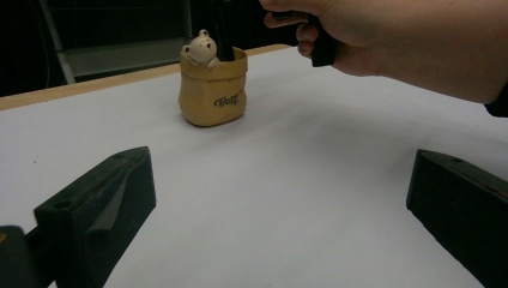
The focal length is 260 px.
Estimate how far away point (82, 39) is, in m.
1.41
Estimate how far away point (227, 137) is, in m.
0.30
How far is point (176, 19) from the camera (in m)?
1.69
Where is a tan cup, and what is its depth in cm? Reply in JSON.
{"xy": [212, 100], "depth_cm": 29.4}
